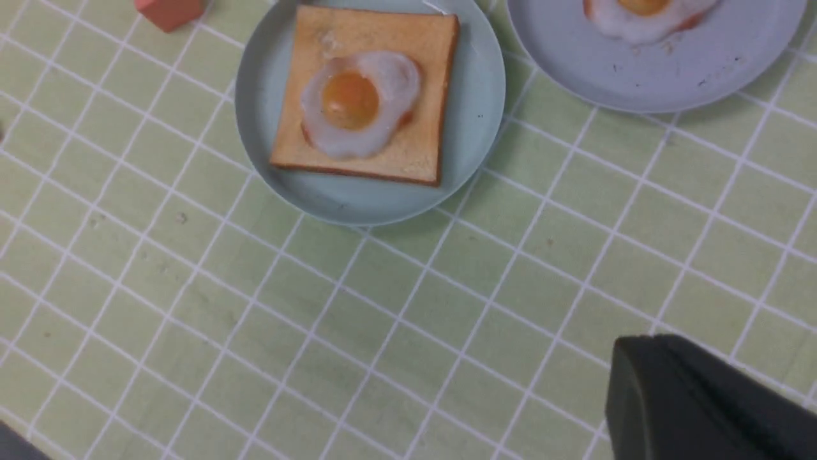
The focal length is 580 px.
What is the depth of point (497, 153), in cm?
39.5
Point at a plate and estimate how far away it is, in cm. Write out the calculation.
Pixel: (673, 75)
Edge pixels: (530, 56), (777, 56)
Span in the image = 777 - 530 = 247 px
Physical span ≈ 15.0 cm
Depth = focal length · physical span / span in the image = 580 · 15.0 / 247 = 35.2 cm
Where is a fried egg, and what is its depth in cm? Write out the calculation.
Pixel: (361, 91)
Edge pixels: (302, 107), (415, 101)
Span in the image = √((415 - 302)² + (107 - 101)²) = 113 px
Physical span ≈ 7.7 cm
Depth = focal length · physical span / span in the image = 580 · 7.7 / 113 = 39.5 cm
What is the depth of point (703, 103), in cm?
36.4
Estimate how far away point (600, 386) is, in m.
0.365
